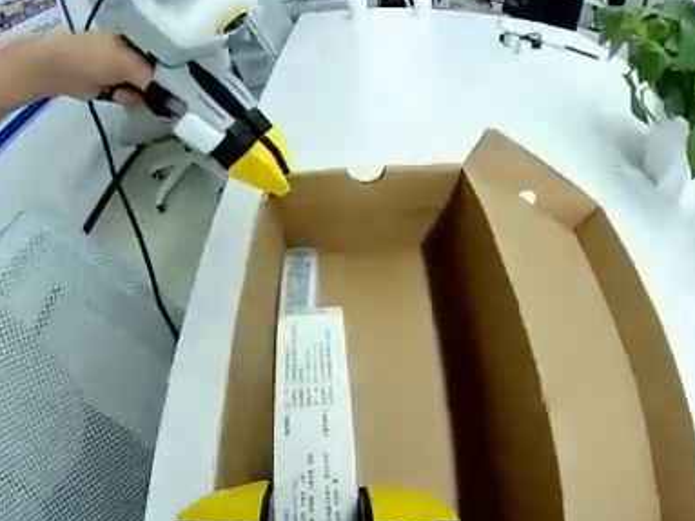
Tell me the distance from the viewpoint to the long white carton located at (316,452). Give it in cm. About 10.6 cm.
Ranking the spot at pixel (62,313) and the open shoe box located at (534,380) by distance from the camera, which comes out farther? The spot at pixel (62,313).
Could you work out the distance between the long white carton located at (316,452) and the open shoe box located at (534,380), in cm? About 12.2 cm.
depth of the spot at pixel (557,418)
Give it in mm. About 152 mm.
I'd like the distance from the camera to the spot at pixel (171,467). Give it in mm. About 221 mm.
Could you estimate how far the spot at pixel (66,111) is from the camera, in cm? About 136.1 cm.
